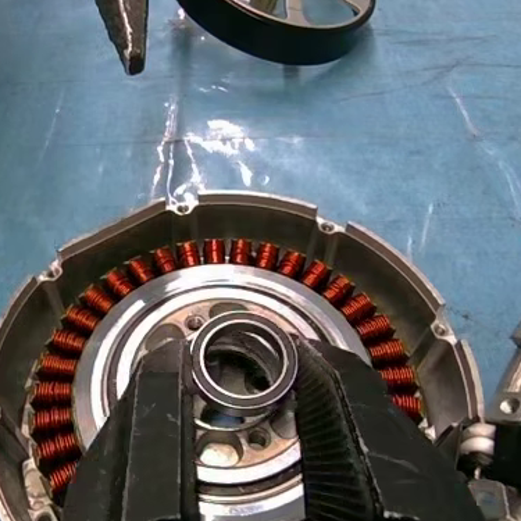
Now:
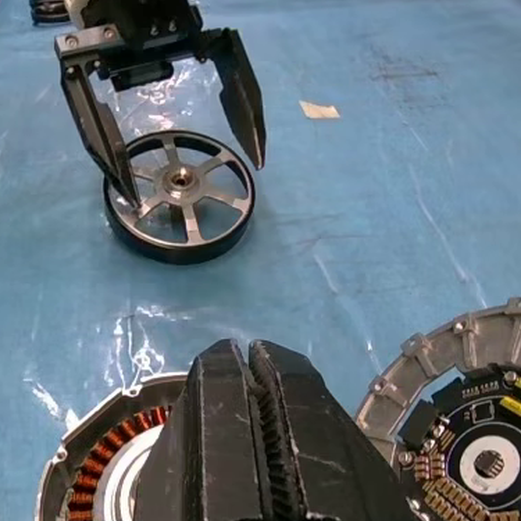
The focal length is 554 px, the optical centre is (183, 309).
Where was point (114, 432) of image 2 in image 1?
[120, 274]
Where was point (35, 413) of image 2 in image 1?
[26, 249]
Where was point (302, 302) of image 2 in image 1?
[424, 144]
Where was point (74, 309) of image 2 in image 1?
[100, 126]
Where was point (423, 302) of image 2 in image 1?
out of view
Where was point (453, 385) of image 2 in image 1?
out of view
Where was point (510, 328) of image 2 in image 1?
out of view
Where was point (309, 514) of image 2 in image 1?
on the gripper
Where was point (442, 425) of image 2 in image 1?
out of view
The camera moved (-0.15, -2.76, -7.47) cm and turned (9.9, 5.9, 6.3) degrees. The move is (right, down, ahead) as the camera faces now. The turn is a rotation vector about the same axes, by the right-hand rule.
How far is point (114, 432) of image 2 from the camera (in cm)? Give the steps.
In image 1: (120, 274)
Lens distortion: small
Without the rotation = (120, 274) rotated by (-9.9, -5.9, -6.3) degrees = (63, 381)
Shift in x = 63 - 114 = -51 px
Pixels from centre = 63 - 183 = -120 px
Depth = (focal length * move right - pixels from centre * move ahead) / shift = (554 * (-0.15) - (-120) * (-7.47)) / (-51) = (-83.1 - 896.4) / (-51) = -979.5 / (-51) = 19.2 cm
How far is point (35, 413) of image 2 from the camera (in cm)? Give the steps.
In image 1: (26, 249)
Lens distortion: small
Without the rotation = (26, 249) rotated by (-9.9, -5.9, -6.3) degrees = (-38, 366)
Shift in x = -38 - 35 = -73 px
Pixels from centre = -38 - 183 = -221 px
Depth = (focal length * move right - pixels from centre * move ahead) / shift = (554 * (-0.15) - (-221) * (-7.47)) / (-73) = (-83.1 - 1650.87) / (-73) = -1733.97 / (-73) = 23.8 cm
